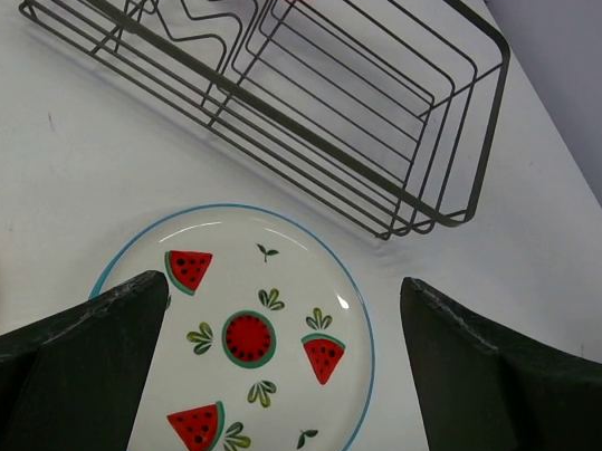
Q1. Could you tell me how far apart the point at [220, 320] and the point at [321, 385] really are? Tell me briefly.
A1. The straight-line distance between the point at [220, 320] and the point at [321, 385] is 9.2 cm.

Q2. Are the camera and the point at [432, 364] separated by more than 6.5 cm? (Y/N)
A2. Y

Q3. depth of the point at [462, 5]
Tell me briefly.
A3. From the lens, the point at [462, 5] is about 49.8 cm away.

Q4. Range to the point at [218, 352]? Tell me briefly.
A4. Seen from the camera, the point at [218, 352] lies at a depth of 30.6 cm.

